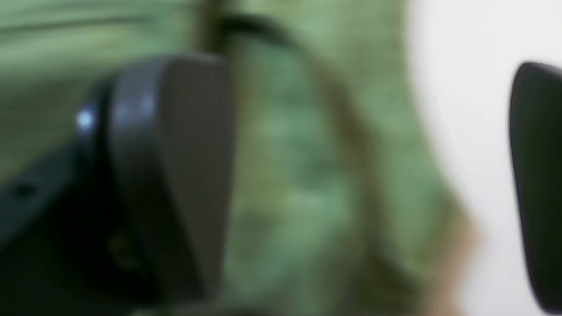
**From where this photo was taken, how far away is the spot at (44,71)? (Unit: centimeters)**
Around 18.2 cm.

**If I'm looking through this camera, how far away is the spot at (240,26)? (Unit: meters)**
Around 0.170 m.

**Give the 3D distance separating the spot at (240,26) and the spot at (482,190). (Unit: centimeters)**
Around 8.5 cm.

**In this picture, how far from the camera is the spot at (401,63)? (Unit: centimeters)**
Around 18.3 cm.

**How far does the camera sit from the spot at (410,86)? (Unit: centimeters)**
Around 18.2 cm.

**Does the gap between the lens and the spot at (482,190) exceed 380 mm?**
No.

